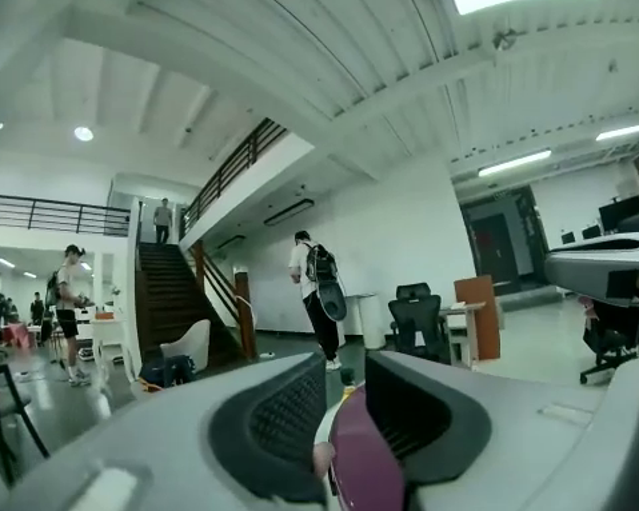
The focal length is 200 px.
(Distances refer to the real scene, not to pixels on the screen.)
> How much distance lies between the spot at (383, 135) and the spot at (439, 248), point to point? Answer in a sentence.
distance from the spot at (383, 135) to the spot at (439, 248) is roughly 1.63 m
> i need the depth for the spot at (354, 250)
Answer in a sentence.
In this image, the depth of the spot at (354, 250) is roughly 3.12 m.
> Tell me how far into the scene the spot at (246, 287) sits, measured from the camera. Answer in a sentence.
The camera is separated from the spot at (246, 287) by 2.96 m.
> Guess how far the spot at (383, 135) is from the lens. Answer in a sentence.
The spot at (383, 135) sits 2.18 m from the camera.
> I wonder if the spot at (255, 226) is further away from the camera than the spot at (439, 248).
yes
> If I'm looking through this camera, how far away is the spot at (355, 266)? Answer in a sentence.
The distance from the camera to the spot at (355, 266) is 3.08 m.
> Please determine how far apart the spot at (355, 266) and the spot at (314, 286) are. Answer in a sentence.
The spot at (314, 286) lies at a distance from the spot at (355, 266) of about 1.05 m.
